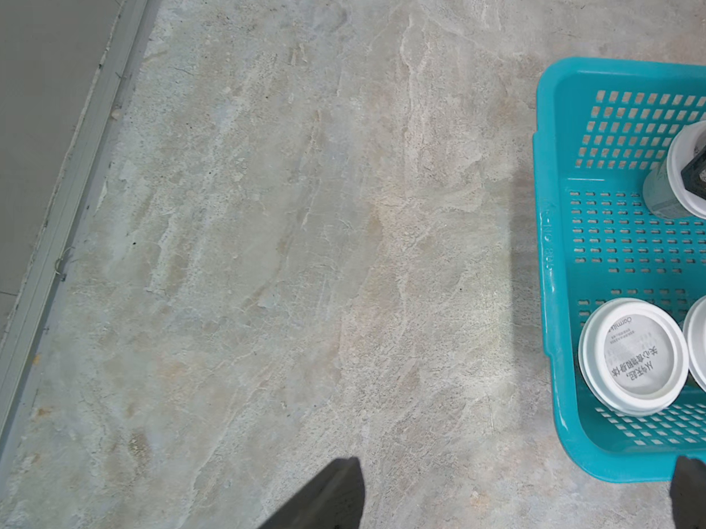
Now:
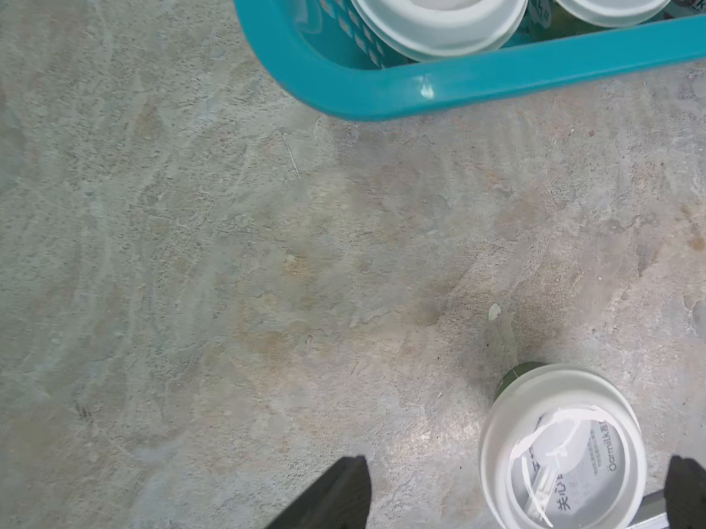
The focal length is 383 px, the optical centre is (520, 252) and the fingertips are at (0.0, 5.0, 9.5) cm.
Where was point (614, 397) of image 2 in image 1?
out of view
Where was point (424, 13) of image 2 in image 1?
[624, 391]
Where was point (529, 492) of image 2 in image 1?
out of view
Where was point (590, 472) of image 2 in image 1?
out of view
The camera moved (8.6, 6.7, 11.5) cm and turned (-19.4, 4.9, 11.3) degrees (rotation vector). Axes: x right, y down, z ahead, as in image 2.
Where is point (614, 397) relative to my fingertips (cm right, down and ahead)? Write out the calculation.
In image 1: out of view, so can't triangulate
Depth by eye ≈ 15.5 cm
Right of the camera ≈ 3.8 cm
Down from the camera ≈ 5.5 cm
Offset = (right, down, depth) − fingertips = (3.8, 5.5, 15.5) − (0.0, 5.0, 9.5) = (3.8, 0.5, 6.0) cm
Would closing now pinch that exact spot? no
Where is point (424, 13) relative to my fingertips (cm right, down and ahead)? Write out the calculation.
In image 1: (624, 391)
Lens distortion: small, but non-square pixels can throw off triangulation
Depth by eye ≈ 13.7 cm
Right of the camera ≈ -3.4 cm
Down from the camera ≈ -8.0 cm
Offset = (right, down, depth) − fingertips = (-3.4, -8.0, 13.7) − (0.0, 5.0, 9.5) = (-3.4, -13.0, 4.2) cm
Would closing now pinch that exact spot? no
